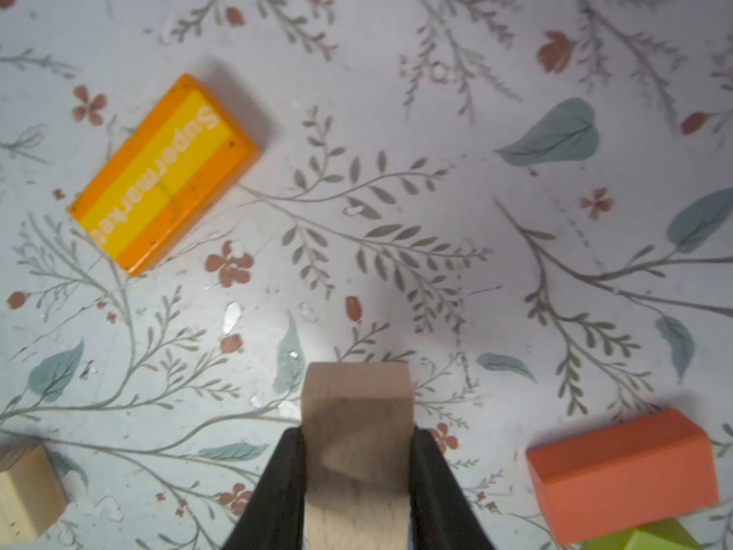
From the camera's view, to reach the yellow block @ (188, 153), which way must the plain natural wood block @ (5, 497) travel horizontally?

right

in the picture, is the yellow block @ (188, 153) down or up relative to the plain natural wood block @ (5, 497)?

up

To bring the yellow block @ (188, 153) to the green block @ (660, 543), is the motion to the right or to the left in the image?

right

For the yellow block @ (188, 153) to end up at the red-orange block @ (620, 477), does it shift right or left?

right

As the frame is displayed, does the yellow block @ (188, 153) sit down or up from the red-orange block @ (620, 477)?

up

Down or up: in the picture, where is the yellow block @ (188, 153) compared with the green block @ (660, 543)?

up

